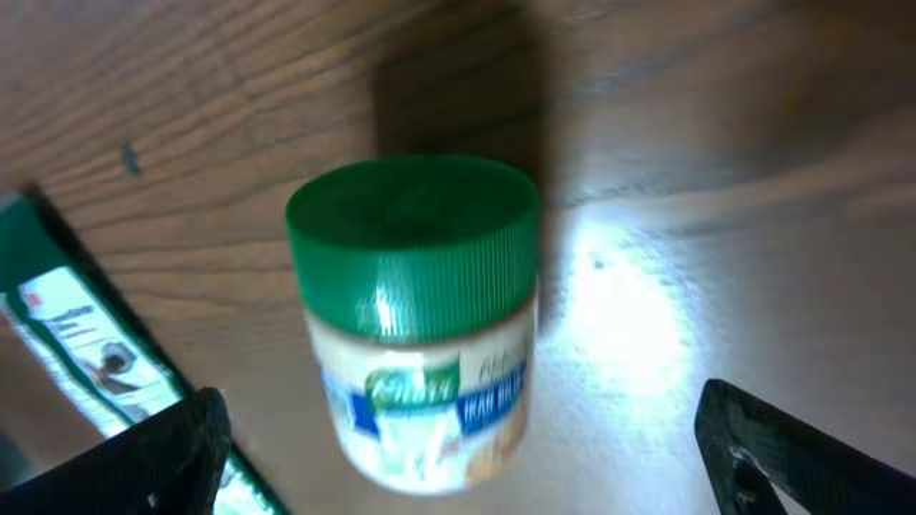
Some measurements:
[request] Sorting by position in the frame with the lowest in the image listed first, which of the green packet at pixel (78,326) or the green lid comes first?
[reply] the green packet
[request] If y coordinates were measured upward from the bottom edge of the photo, which of the green lid or the green packet at pixel (78,326) would have the larger y?
[reply] the green lid
[request] Which side, left or right, should the arm veer to deliberately nudge the green packet at pixel (78,326)?
[reply] left
[request] If I exchange the positions of the green lid and the green packet at pixel (78,326), which way does the green packet at pixel (78,326) travel in this photo, right or left?
[reply] right
